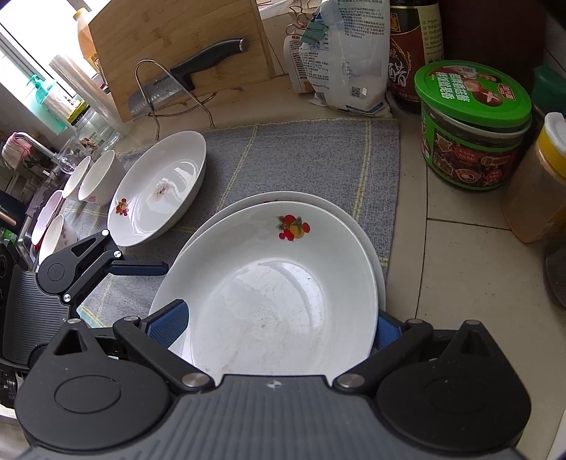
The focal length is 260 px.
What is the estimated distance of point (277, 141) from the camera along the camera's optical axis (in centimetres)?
29.1

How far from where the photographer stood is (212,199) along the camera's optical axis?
28.8 centimetres

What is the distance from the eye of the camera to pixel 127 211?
34.1 cm

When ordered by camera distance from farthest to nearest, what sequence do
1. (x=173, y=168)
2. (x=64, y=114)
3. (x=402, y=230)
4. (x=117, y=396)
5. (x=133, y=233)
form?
(x=64, y=114), (x=173, y=168), (x=133, y=233), (x=402, y=230), (x=117, y=396)

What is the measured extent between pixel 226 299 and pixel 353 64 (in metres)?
0.240

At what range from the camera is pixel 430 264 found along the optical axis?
0.171 meters

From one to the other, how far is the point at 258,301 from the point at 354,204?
0.117 metres

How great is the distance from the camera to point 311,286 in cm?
15.5

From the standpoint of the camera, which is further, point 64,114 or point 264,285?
point 64,114

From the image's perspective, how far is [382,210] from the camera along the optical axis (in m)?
0.202

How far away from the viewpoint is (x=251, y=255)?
0.174 m

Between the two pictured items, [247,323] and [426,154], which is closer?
[247,323]

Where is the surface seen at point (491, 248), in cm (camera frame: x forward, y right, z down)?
(15.3, 16.8, 0.4)

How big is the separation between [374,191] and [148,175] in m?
0.317

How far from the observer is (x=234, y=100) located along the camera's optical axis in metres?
0.378

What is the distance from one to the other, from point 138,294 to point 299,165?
231 mm

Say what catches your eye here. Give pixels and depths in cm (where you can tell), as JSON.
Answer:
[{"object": "knife", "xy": [203, 59], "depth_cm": 26.4}, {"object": "sink", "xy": [25, 243]}, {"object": "top plate", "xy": [275, 283], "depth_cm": 16.2}]

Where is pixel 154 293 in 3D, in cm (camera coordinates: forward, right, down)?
(26.4, -13.1, 5.6)
